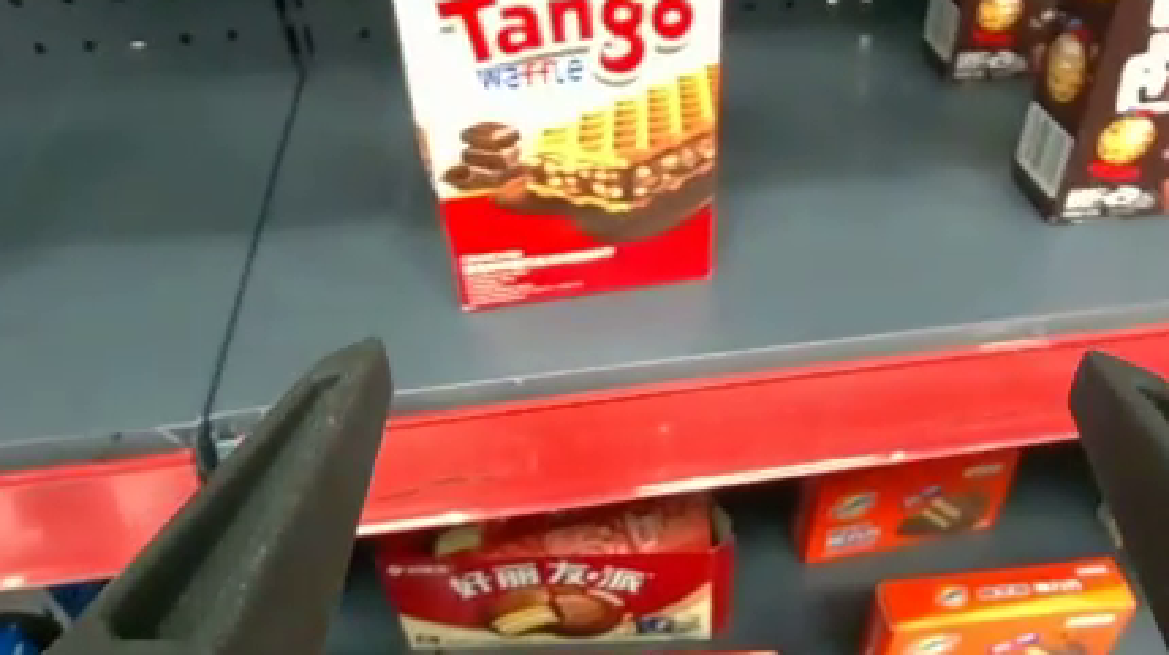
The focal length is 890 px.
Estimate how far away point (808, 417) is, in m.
0.320
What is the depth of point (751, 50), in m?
0.485
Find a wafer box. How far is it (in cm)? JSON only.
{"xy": [555, 4], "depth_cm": 25.9}
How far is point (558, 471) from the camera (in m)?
0.304
